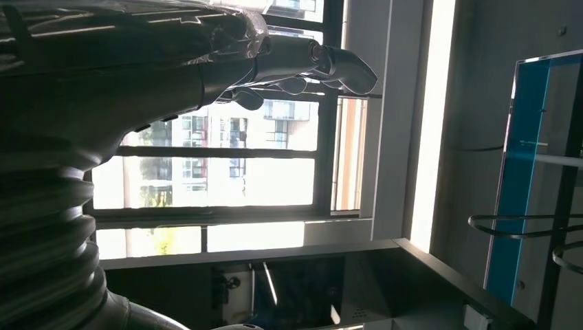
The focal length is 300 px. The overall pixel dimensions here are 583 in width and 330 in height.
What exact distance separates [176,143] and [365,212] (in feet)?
6.58

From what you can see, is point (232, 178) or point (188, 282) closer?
point (188, 282)

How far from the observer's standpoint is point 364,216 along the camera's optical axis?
3.09 metres

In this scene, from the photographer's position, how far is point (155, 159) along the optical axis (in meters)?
2.82

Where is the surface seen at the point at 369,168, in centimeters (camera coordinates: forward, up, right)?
(302.5, -2.1, 79.6)

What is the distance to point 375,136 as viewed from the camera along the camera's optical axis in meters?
3.00

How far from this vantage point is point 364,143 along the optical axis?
2.99 meters

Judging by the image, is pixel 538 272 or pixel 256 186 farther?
pixel 256 186

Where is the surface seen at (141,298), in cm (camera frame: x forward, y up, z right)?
(44.7, -20.0, -22.6)

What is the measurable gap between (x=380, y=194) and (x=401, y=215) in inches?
12.24

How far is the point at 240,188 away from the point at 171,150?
2.441 feet

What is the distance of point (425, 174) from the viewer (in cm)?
189.1

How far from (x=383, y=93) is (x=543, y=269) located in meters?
1.77

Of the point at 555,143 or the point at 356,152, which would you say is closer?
the point at 555,143

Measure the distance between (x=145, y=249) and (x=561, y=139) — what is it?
3244 mm

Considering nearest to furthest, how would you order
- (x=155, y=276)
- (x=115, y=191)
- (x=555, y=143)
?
(x=155, y=276), (x=555, y=143), (x=115, y=191)

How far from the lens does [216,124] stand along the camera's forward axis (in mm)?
2873

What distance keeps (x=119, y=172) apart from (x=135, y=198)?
28.6cm

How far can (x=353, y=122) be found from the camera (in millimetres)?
3056

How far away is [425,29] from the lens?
2696 millimetres

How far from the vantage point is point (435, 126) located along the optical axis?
182.4 centimetres

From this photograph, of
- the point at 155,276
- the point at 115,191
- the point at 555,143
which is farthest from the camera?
the point at 115,191

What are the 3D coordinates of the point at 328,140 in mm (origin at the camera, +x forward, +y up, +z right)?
(3010, 264, 381)
